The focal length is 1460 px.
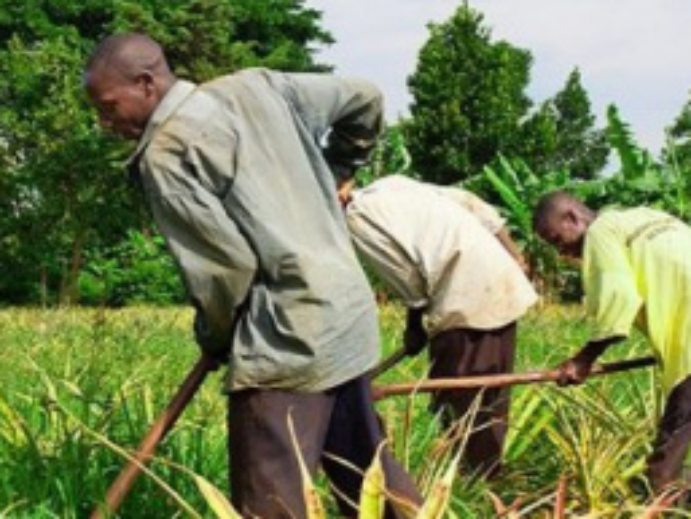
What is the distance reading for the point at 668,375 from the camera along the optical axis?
524cm

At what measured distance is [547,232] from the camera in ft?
17.8

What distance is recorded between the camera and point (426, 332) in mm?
6012

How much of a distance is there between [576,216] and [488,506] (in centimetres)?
115

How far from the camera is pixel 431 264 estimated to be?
19.0 feet

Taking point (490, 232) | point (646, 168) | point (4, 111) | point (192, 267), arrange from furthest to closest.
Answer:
point (4, 111), point (646, 168), point (490, 232), point (192, 267)

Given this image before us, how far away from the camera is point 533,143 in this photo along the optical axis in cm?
3070

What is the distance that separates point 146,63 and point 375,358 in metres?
0.95

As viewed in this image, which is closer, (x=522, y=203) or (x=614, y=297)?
(x=614, y=297)

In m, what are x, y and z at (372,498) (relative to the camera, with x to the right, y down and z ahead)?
(0.06, 0.51, 3.12)

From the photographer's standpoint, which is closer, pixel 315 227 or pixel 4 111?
pixel 315 227

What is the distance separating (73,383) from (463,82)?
24.8 m

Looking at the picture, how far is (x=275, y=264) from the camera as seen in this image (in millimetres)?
3512

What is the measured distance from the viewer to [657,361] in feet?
17.5

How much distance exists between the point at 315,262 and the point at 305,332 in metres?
0.17

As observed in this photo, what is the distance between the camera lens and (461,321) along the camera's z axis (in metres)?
5.80

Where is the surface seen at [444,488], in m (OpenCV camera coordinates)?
(0.20, 0.47, 3.02)

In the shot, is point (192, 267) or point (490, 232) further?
point (490, 232)

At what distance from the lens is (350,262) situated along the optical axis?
3646 millimetres

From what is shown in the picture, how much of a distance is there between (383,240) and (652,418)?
1.24m

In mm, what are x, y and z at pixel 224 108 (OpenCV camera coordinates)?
(-294, -366, 3520)

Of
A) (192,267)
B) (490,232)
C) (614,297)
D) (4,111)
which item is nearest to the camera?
(192,267)

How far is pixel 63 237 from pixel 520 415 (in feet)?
81.0
